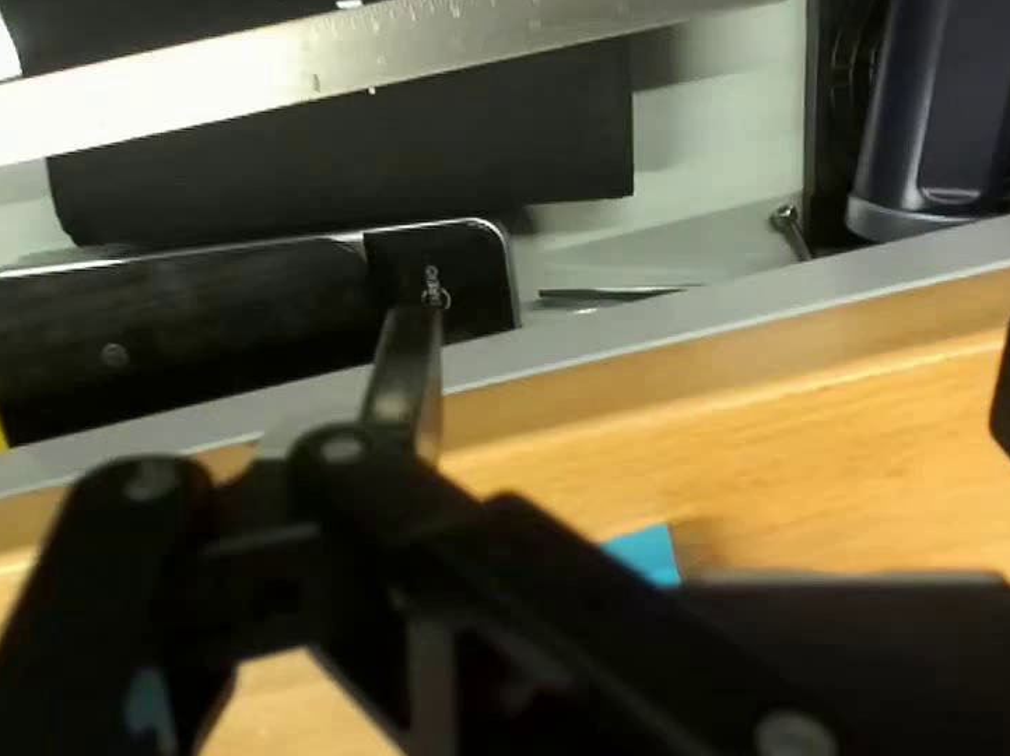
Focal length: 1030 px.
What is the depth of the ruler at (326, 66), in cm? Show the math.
Physical size ≈ 2.8 cm
Edge pixels: (316, 16), (333, 95)
Size in the image = √((333 − 316)² + (95 − 16)²) = 81 px
Distance = focal length × physical size ÷ size in the image = 1030 × 2.8 ÷ 81 = 35.6 cm
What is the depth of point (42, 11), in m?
0.36
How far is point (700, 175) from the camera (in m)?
0.43
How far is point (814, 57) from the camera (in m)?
0.40
